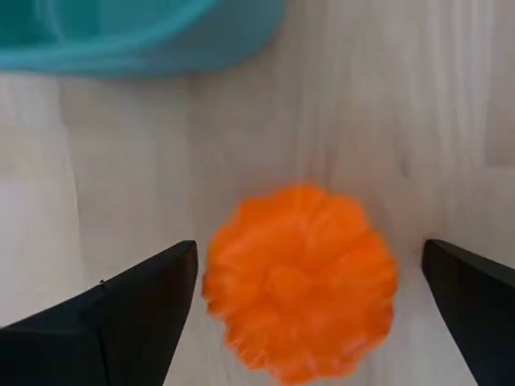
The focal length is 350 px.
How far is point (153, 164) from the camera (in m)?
0.116
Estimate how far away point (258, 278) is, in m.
0.084
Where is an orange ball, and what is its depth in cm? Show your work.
Pixel: (300, 281)
Edges: (225, 324), (386, 241)
Apparent size = sqrt((386 - 225)**2 + (324 - 241)**2) = 181 px
Real size ~ 4.5 cm
Distance from the camera = focal length * real size / apparent size = 350 * 4.5 / 181 = 8.7 cm
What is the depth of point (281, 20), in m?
0.103
